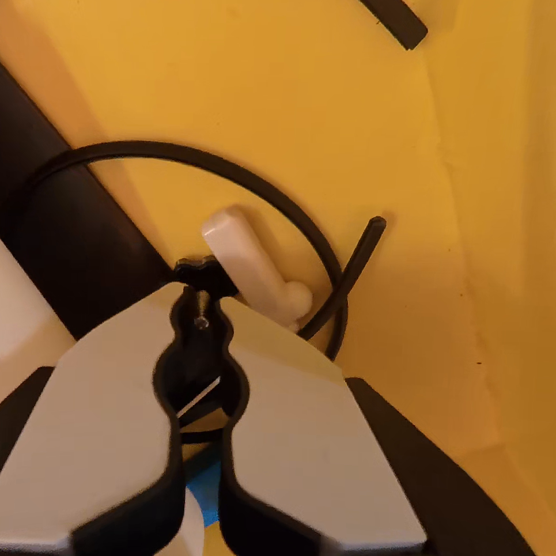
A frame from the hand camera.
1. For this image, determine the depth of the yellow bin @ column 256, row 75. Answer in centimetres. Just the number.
12.9
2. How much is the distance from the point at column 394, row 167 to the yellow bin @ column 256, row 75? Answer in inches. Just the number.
1.8
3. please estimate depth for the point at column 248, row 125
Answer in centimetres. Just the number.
13.4
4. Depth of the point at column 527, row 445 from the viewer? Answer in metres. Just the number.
0.172
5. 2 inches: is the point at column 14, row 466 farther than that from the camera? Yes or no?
yes
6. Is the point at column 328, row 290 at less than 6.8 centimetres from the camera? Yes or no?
no
